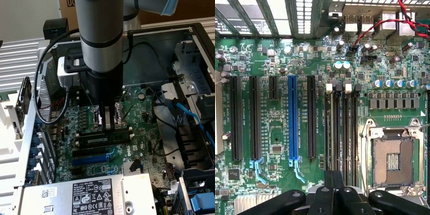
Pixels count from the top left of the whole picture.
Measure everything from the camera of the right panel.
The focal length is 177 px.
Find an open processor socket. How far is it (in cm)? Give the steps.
Pixel: (394, 160)
Endpoints: (359, 156), (423, 156)
Size in pixels = 423 - 359 = 64 px
Actual size ≈ 8.0 cm
Depth = focal length × actual size / size in pixels = 177 × 8.0 / 64 = 22.1 cm
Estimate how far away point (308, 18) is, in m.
0.15
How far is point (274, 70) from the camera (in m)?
0.20
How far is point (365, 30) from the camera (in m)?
0.19
